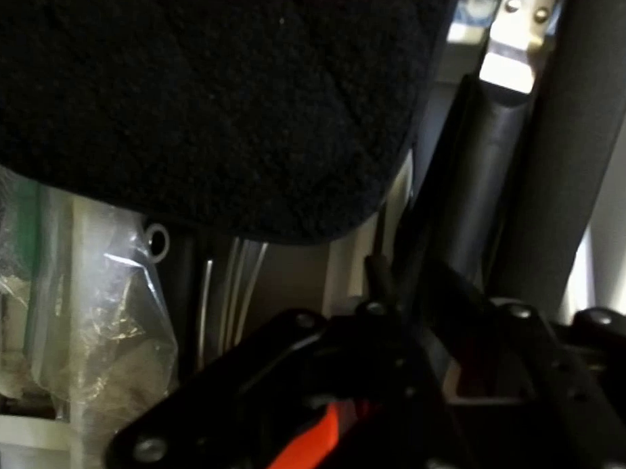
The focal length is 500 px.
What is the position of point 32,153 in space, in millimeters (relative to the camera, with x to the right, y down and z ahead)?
(-90, -26, 160)

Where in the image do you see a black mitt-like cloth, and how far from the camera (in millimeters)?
(186, 106), 150 millimeters

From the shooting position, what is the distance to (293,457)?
181 mm

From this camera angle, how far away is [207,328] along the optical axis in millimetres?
218

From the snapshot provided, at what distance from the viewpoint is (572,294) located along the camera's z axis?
0.187m

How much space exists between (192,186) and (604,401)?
0.120m

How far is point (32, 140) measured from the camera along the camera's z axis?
159 mm

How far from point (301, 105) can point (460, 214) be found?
2.73 inches

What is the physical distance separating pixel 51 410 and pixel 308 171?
19.5 centimetres

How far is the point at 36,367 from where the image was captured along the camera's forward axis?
21.9cm

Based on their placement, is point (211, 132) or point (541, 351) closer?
point (541, 351)

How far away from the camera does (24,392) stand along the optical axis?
0.832 feet

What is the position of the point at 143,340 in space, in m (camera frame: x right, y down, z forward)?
(-0.070, 0.044, 0.205)

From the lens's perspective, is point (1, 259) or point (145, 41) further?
point (1, 259)

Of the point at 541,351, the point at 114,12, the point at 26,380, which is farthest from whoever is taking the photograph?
the point at 26,380

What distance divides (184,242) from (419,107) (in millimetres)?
119

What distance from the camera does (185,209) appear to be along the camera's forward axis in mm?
159

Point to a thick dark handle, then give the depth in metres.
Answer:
[585,147], 0.165 metres

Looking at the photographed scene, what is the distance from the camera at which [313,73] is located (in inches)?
5.75
